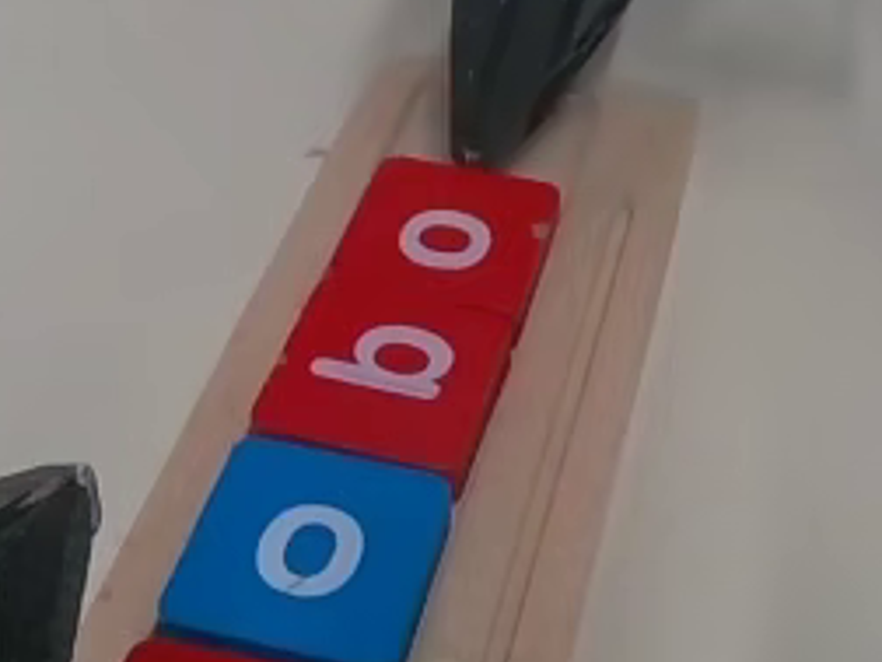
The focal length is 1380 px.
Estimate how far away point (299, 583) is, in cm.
17.4
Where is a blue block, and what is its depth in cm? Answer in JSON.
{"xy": [309, 555], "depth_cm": 17.7}
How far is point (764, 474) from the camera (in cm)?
19.9
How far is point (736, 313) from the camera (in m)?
0.220
